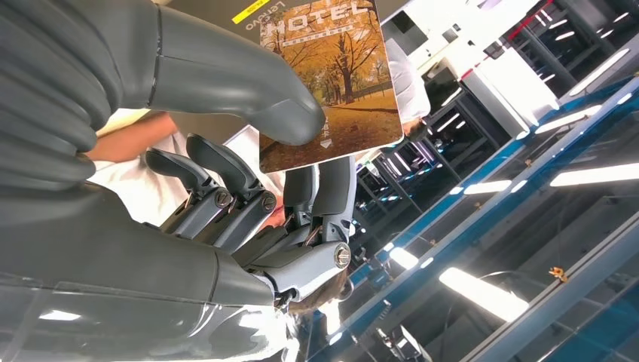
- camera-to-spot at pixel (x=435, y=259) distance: 414.7 centimeters.
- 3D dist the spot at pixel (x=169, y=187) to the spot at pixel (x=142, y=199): 5.3 centimeters.
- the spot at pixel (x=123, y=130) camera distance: 65.2 centimeters.
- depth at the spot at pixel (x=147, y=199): 63.0 centimeters.
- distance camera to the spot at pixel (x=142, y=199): 62.7 centimeters.
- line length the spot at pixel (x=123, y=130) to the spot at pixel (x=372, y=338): 222.7 centimeters.
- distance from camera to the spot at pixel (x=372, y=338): 235.9 centimeters.
